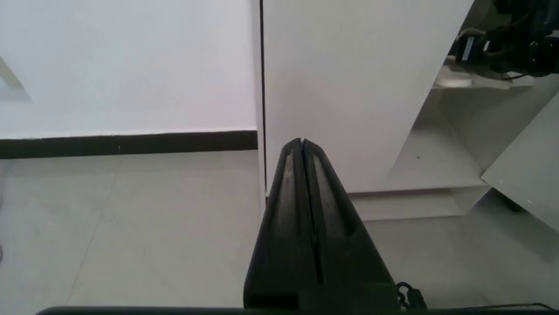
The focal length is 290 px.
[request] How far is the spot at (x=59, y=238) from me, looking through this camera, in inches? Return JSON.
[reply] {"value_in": 21.3}
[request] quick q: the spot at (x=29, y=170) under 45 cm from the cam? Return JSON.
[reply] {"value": false}
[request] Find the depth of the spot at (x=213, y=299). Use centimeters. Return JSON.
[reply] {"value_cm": 48.1}
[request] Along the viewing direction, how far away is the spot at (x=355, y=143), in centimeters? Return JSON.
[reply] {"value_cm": 39.7}
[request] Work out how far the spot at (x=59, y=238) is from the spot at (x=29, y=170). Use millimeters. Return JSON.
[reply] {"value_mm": 212}
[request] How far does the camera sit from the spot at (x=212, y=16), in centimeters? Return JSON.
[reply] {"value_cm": 46.6}
